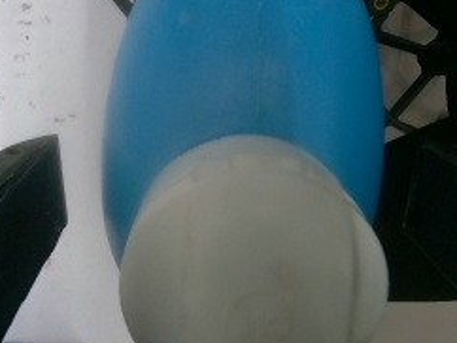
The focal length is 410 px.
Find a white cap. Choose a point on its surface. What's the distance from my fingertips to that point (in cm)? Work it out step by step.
Where the fingertips would meet: pixel (228, 156), depth ≈ 11.4 cm
White cap: pixel (255, 266), depth ≈ 5.9 cm
Forward = object depth - fingertip depth = 5.9 - 11.4 = -5.5 cm
Right of the fingertips ≈ -0.1 cm
Down from the fingertips ≈ 1.2 cm
Straight-line distance = √(forward² + right² + down²) = √((-5.5)² + (-0.1)² + 1.2²) = 5.6 cm
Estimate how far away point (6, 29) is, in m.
0.332
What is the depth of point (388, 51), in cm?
108.3
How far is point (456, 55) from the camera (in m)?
0.621
